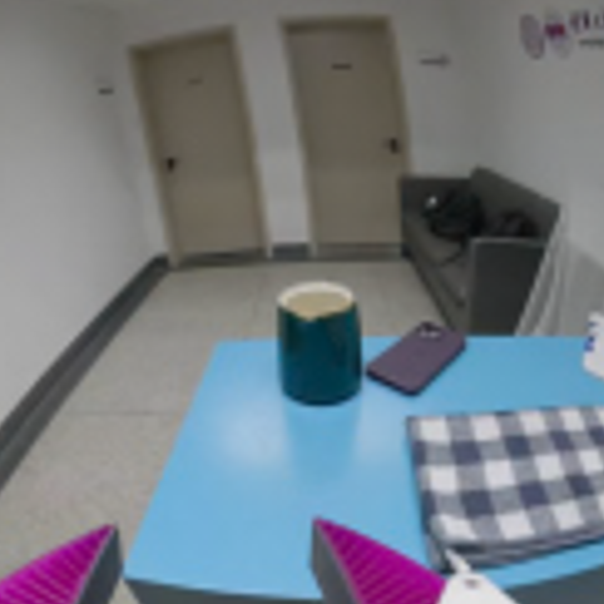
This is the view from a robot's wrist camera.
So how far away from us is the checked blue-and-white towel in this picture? Roughly 1.2 feet.
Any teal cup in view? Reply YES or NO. YES.
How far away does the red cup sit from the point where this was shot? No red cup in this image.
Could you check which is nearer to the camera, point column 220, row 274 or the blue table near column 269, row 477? The blue table near column 269, row 477.
